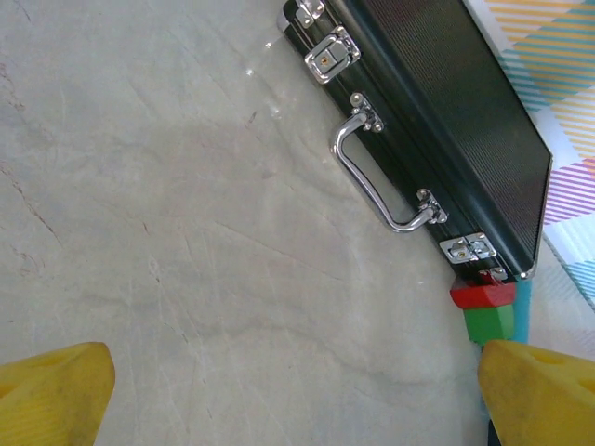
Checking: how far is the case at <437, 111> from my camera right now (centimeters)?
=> The case at <437, 111> appears at a camera distance of 27.1 centimeters.
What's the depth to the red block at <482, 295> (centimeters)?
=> The image puts the red block at <482, 295> at a depth of 31.7 centimeters.
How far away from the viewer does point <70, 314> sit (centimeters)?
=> From the lens, point <70, 314> is about 15.7 centimeters away.
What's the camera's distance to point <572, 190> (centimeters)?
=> Seen from the camera, point <572, 190> lies at a depth of 48.0 centimeters.
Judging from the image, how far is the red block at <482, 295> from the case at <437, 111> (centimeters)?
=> The vector from the red block at <482, 295> to the case at <437, 111> has a length of 16.3 centimeters.
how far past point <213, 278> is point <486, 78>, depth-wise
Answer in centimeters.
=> Compared with point <213, 278>, point <486, 78> is farther from the lens by 15.2 centimeters.
